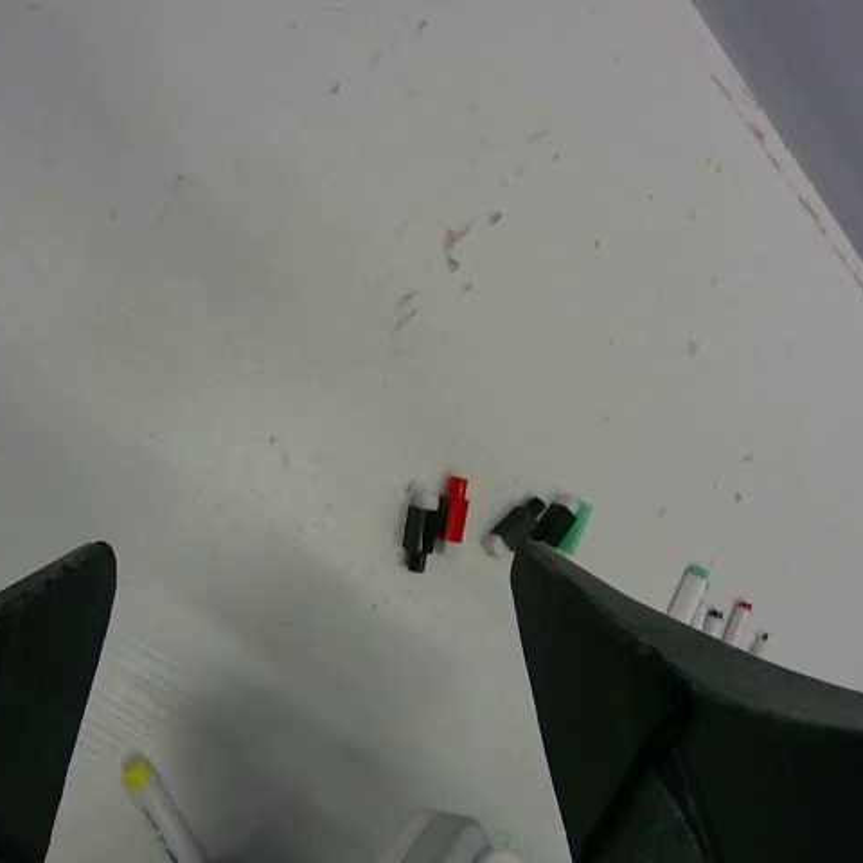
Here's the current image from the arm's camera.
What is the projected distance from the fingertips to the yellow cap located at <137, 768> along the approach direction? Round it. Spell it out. two centimetres
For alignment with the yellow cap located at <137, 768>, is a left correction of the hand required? yep
